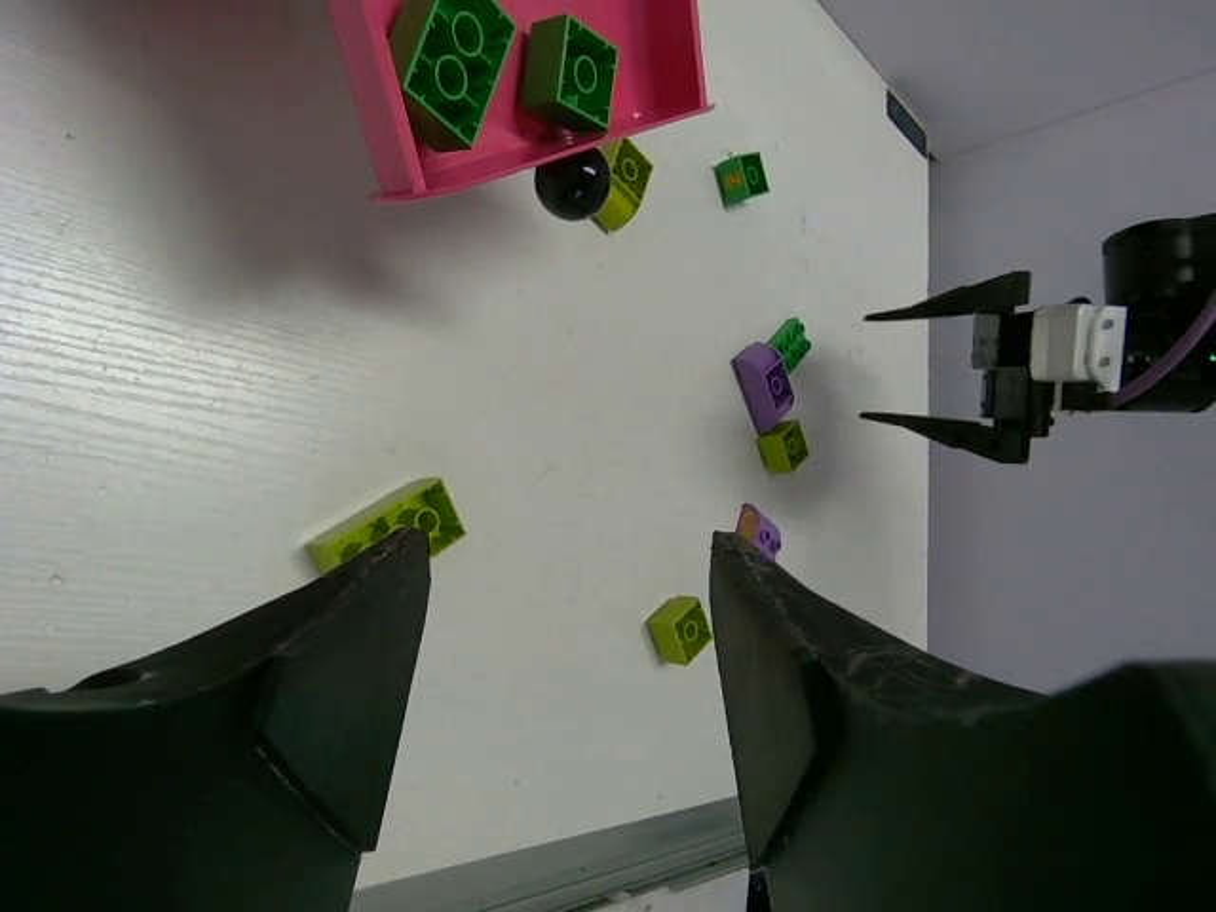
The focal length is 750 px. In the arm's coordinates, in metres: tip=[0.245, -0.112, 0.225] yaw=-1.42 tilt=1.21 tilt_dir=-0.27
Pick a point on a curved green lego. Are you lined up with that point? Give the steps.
Curved green lego: at (677, 627)
Spot straight below the gripper: (193, 554)
Gap right in the image ≈ 0.284 m
Gap up in the image ≈ -0.041 m
Image right, in the arm's axes = (cos(yaw), sin(yaw)) = (cos(-1.42), sin(-1.42)) = (0.150, -0.989)
Image up, in the arm's axes = (-sin(yaw), cos(yaw)) = (0.989, 0.150)
Move = gap right * image right + gap up * image up = 0.284 * (0.150, -0.989) + (-0.041) * (0.989, 0.150) = (0.002, -0.287) m
Target = tip + move = (0.245, -0.112) + (0.002, -0.287) = (0.247, -0.399) m
Length of the move = sqrt(0.002^2 + (-0.287)^2) = 0.287 m
Lined up (within 0.02 m)? 0.287 >= 0.02, so no
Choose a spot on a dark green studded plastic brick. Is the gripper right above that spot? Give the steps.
Dark green studded plastic brick: at (572, 61)
Spot straight below the gripper: (193, 554)
Gap right in the image ≈ 0.074 m
Gap up in the image ≈ 0.185 m
Image right, in the arm's axes = (cos(yaw), sin(yaw)) = (cos(-1.42), sin(-1.42)) = (0.150, -0.989)
Image up, in the arm's axes = (-sin(yaw), cos(yaw)) = (0.989, 0.150)
Move = gap right * image right + gap up * image up = 0.074 * (0.150, -0.989) + 0.185 * (0.989, 0.150) = (0.194, -0.045) m
Target = tip + move = (0.245, -0.112) + (0.194, -0.045) = (0.439, -0.157) m
Length of the move = sqrt(0.194^2 + (-0.045)^2) = 0.199 m
Lined up (within 0.02 m)? 0.199 >= 0.02, so no
